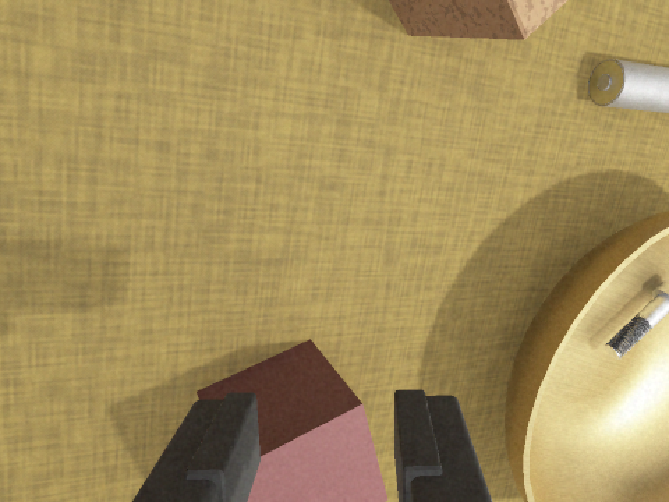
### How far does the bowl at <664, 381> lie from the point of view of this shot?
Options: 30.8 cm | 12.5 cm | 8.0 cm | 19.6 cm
30.8 cm

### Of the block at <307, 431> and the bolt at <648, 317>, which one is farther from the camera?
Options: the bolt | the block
the bolt

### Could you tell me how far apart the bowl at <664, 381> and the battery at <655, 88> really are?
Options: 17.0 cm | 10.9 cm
17.0 cm

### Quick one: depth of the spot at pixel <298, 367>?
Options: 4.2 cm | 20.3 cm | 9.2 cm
20.3 cm

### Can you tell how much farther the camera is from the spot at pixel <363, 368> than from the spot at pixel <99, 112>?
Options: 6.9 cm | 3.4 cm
6.9 cm

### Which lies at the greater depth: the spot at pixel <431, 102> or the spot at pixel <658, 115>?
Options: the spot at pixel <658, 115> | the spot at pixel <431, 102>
the spot at pixel <658, 115>

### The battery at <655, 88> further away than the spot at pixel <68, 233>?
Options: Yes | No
Yes

